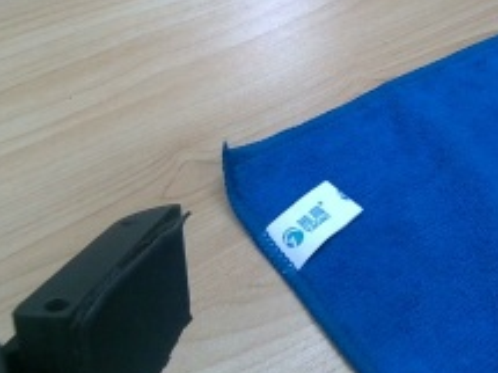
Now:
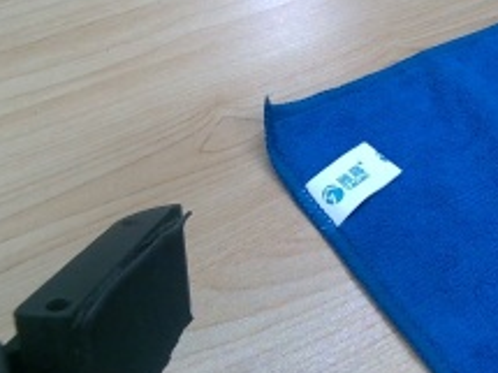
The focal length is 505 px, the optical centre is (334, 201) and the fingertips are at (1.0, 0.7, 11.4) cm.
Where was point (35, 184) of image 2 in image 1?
out of view
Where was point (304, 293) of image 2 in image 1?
[265, 339]
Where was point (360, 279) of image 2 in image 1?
[321, 323]
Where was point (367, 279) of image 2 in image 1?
[327, 322]
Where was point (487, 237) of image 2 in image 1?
[450, 273]
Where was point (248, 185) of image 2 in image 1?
[209, 230]
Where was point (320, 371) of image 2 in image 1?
out of view
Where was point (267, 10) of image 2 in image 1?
[231, 47]
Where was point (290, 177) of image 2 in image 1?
[251, 221]
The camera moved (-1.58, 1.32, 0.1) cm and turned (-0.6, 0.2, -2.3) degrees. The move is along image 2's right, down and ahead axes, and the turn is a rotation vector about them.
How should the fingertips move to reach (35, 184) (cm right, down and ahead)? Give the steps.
Match in image 1: out of view, so can't triangulate
Estimated depth ≈ 17.6 cm
Right of the camera = (x - centre x) × depth / focal length = (35 - 334) × 17.6 / 505 = -10.4 cm
Down from the camera = (y - centre y) × depth / focal length = (184 - 201) × 17.6 / 505 = -0.6 cm
Offset = (right, down, depth) - fingertips = (-10.4, -0.6, 17.6) - (1.0, 0.7, 11.4) = (-11.4, -1.3, 6.2) cm
Between the fingers? no
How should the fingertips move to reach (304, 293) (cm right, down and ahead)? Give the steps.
Match in image 1: (265, 339)
Lens distortion: small
Corrected for the turn = (265, 339) rotated by (0.6, -0.2, 2.3) degrees = (258, 330)
Parallax in x = 258 - 304 = -46 px
Pixels from centre = 258 - 334 = -76 px
Depth = (focal length × move right - pixels from centre × move ahead) / parallax = (505 × (-1.58) - (-76) × 0.1) / (-46) = (-797.9 - (-7.6)) / (-46) = -790.3 / (-46) = 17.2 cm
Right of the camera = (x - centre x) × depth / focal length = (304 - 334) × 17.2 / 505 = -1.0 cm
Down from the camera = (y - centre y) × depth / focal length = (293 - 201) × 17.2 / 505 = 3.1 cm
Offset = (right, down, depth) - fingertips = (-1.0, 3.1, 17.2) - (1.0, 0.7, 11.4) = (-2.0, 2.4, 5.8) cm
Between the fingers? no
